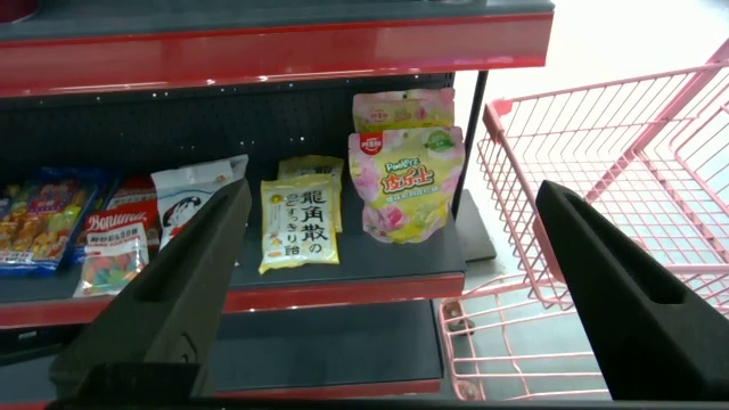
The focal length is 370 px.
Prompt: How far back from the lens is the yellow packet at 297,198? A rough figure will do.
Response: 67 centimeters.

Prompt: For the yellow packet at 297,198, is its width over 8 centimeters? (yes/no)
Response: Yes.

